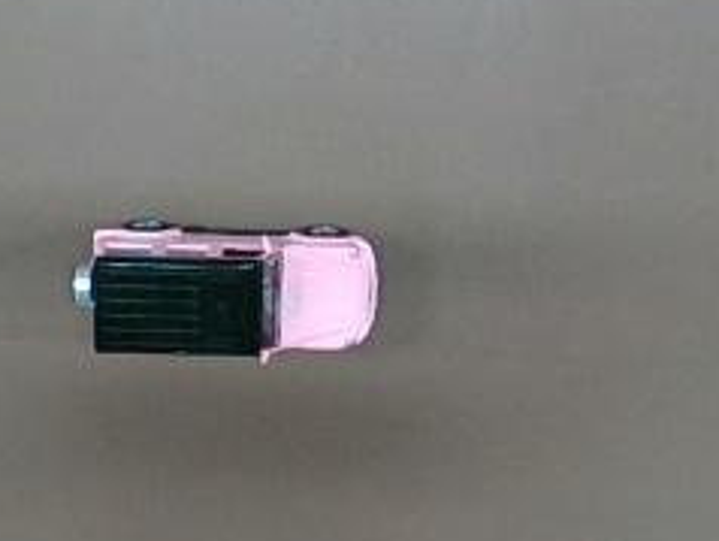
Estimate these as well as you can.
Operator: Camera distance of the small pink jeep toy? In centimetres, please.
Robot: It's roughly 48.7 centimetres from the lens.
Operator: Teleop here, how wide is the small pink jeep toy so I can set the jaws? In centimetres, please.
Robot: Something like 5.4 centimetres.
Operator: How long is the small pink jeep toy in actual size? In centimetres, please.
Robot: Maybe 13.0 centimetres.
